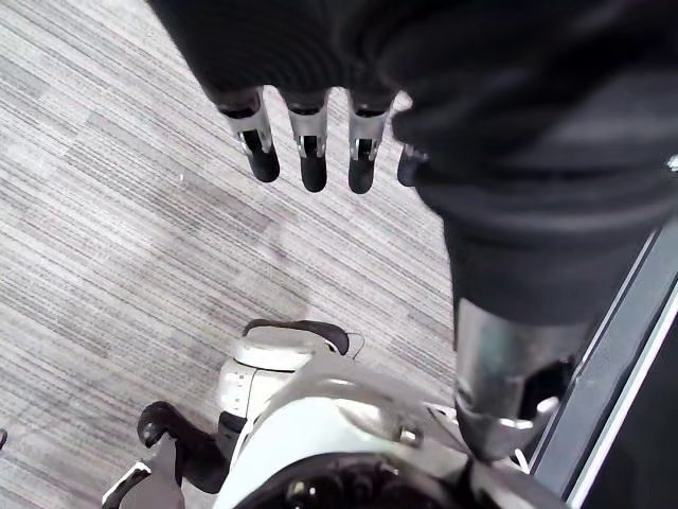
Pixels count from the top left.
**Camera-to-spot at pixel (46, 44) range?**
It's 20 in away.

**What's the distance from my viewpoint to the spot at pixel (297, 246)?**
Around 22 in.

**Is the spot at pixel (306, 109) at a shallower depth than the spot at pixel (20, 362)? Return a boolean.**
True

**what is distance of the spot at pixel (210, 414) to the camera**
It's 21 in away.

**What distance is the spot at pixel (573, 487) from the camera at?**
Depth: 21 in.

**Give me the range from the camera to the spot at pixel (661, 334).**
Maybe 22 in.

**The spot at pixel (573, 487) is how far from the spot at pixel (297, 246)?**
About 24 in.

